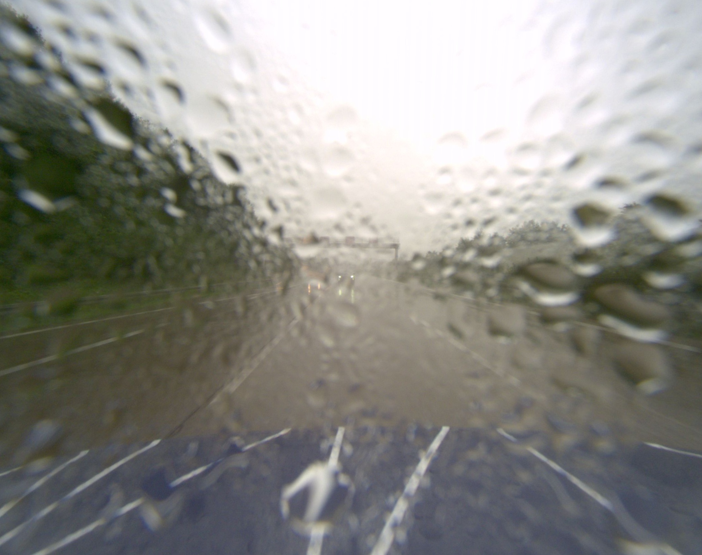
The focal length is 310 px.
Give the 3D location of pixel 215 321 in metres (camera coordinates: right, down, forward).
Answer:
(-4.71, 1.50, 10.52)

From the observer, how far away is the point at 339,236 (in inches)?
1983

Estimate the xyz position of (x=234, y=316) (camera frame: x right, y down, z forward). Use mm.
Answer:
(-4444, 1471, 11535)

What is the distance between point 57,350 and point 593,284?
14549 mm

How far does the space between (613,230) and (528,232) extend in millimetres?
16477

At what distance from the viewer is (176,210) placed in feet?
169

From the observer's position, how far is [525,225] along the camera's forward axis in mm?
52447

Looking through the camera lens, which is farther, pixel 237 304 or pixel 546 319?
pixel 237 304

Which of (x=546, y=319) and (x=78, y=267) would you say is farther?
(x=78, y=267)

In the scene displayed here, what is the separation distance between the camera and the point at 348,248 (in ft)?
175

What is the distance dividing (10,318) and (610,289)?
1779 centimetres

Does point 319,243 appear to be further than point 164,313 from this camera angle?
Yes

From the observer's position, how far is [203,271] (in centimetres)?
3285

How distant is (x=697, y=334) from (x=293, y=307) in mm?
12400

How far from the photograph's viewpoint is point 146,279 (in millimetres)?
21745

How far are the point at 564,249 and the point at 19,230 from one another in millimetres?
35601

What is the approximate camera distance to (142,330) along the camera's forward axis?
9.20 meters

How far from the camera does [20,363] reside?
236 inches

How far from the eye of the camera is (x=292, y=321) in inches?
403

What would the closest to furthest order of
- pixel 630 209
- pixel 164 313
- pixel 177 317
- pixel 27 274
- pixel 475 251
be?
pixel 177 317 → pixel 164 313 → pixel 27 274 → pixel 630 209 → pixel 475 251

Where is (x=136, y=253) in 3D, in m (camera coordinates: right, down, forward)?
(-14.31, -1.62, 20.03)

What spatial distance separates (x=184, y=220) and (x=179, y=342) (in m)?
49.9

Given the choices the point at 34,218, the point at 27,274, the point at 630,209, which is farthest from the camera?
the point at 630,209
